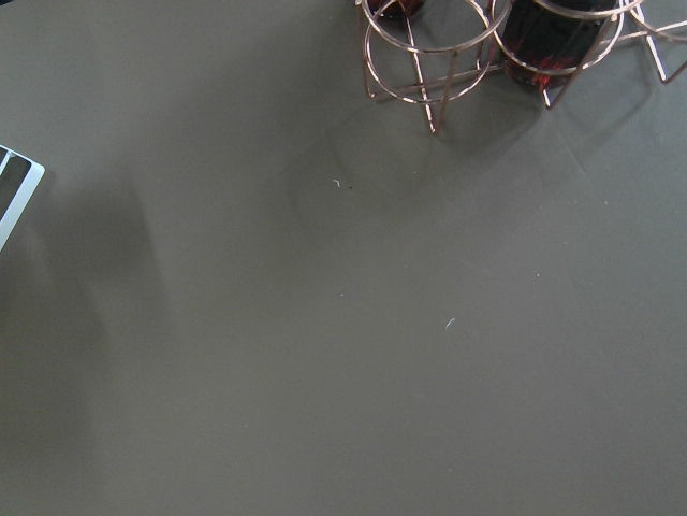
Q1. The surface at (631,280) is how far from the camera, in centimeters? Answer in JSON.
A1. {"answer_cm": 36.7}

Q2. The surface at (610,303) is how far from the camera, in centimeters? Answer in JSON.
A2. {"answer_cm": 36.4}

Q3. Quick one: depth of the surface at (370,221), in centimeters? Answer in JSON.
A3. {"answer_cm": 38.3}

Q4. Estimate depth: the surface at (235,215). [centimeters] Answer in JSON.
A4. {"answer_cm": 38.8}

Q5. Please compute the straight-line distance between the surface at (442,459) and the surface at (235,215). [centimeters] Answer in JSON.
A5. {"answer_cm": 23.5}

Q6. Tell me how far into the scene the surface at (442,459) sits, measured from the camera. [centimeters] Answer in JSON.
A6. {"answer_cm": 34.8}

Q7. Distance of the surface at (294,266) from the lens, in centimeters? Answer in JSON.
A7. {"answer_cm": 37.8}

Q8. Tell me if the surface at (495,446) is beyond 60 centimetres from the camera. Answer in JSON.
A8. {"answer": false}

